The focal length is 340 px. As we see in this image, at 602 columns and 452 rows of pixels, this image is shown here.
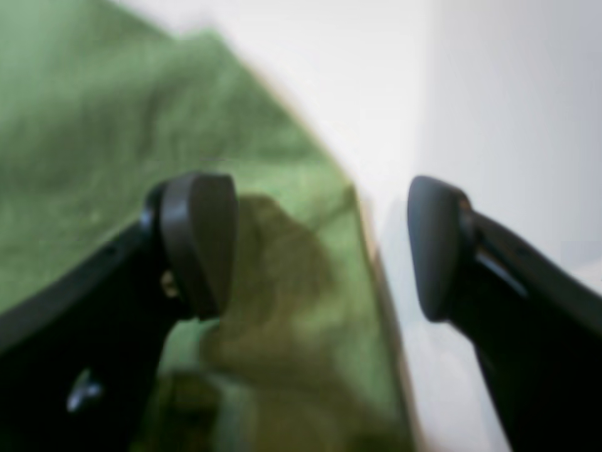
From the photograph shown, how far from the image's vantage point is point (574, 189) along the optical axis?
0.380 feet

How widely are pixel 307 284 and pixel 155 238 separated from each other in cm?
5.9

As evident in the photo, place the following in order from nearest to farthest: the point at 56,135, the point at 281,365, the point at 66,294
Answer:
the point at 66,294, the point at 281,365, the point at 56,135

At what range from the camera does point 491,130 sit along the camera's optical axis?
0.401ft

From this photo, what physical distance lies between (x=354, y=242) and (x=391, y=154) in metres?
0.035

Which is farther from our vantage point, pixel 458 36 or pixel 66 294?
pixel 458 36

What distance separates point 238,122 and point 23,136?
0.272ft

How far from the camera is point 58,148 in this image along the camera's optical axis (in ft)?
0.438

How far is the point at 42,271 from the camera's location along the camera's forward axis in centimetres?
11.5

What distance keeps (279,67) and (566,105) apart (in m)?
0.108

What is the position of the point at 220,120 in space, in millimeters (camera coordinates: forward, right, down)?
(134, -31, -40)

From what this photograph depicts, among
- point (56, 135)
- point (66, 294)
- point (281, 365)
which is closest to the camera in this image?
point (66, 294)

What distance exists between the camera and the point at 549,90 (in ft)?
0.399

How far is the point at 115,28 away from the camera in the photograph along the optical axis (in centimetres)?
14.5

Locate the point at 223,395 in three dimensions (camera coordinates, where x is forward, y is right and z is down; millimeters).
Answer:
(102, -22, 49)

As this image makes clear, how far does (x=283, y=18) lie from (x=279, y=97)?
0.034m

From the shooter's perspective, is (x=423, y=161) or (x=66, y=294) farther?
(x=423, y=161)

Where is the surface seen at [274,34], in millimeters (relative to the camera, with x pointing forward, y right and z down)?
(137, -10, -76)

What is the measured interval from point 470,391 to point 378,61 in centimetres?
12.3

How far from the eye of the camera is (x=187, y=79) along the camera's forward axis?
0.137 meters

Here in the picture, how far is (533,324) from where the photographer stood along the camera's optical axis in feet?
0.196

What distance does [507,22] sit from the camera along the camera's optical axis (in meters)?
0.127
